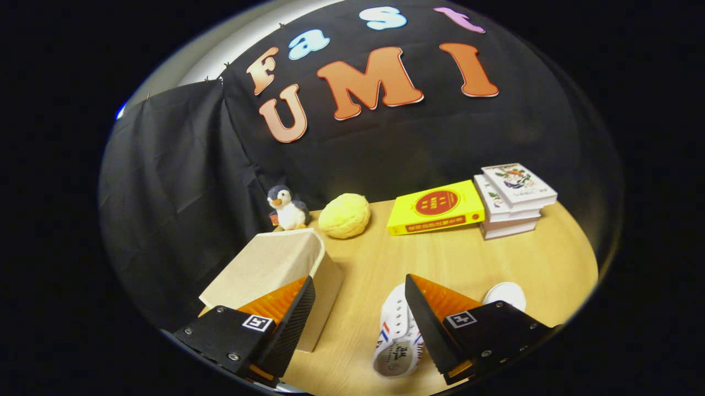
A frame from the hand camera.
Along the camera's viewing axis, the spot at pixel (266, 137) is 84 cm out.
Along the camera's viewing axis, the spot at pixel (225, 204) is 91 cm out.
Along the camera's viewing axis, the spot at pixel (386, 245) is 46 cm out.
